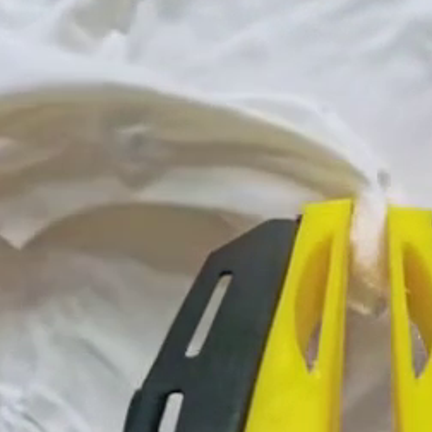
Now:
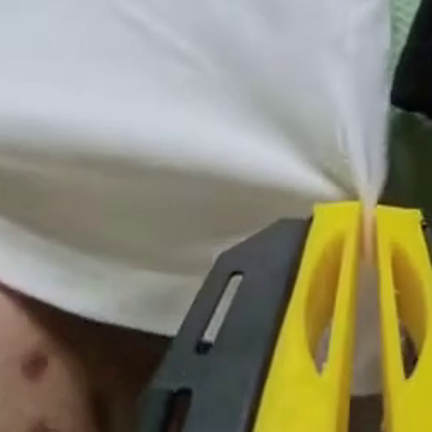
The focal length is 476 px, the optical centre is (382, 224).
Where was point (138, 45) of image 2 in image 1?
out of view
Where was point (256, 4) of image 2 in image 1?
out of view
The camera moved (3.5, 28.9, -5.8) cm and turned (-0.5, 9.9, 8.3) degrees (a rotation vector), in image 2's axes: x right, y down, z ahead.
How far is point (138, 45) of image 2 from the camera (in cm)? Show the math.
Match in image 1: out of view, so can't triangulate
Depth by eye: about 22.8 cm
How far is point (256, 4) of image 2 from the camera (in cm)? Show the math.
Match in image 1: out of view, so can't triangulate
Depth by eye: about 23.2 cm
